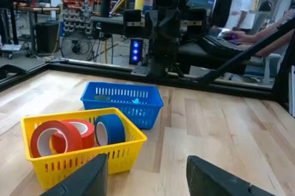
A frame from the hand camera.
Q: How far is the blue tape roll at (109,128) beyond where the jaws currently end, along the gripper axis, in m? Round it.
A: 0.22 meters
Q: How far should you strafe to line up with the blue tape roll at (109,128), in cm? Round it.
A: 4 centimeters to the left
